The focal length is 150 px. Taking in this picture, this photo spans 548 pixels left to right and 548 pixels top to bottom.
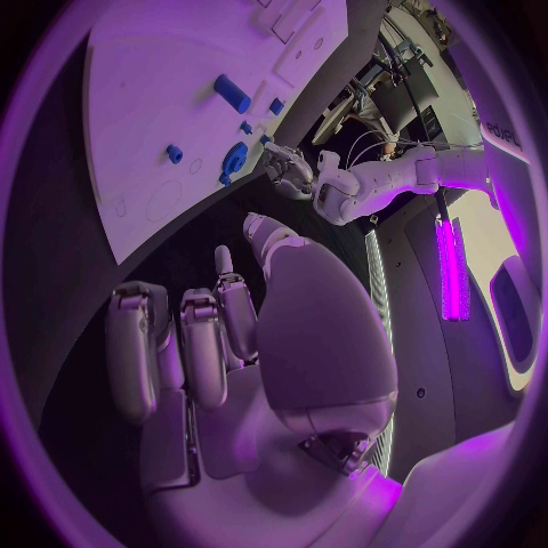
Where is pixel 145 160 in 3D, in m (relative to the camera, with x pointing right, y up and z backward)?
(-0.125, 0.091, -0.108)

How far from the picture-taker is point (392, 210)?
223.4 centimetres

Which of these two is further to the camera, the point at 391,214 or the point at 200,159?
the point at 391,214

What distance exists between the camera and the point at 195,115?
12.3 centimetres

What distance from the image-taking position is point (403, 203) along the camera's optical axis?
6.734ft

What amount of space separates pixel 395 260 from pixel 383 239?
0.56 metres

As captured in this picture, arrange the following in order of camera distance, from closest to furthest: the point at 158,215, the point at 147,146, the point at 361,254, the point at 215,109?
the point at 147,146 < the point at 215,109 < the point at 158,215 < the point at 361,254

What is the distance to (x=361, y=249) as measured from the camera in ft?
7.40

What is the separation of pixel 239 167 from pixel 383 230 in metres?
2.96

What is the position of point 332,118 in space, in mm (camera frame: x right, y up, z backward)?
(661, 1311, -1219)

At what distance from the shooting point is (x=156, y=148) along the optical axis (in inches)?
4.40

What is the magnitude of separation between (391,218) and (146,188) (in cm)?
328.0

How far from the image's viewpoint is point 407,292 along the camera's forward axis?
1.38m

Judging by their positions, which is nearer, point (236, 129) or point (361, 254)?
point (236, 129)

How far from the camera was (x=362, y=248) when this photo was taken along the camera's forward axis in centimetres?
231.9

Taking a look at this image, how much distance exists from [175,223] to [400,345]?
1.90 m

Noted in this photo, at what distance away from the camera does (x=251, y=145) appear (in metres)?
0.30
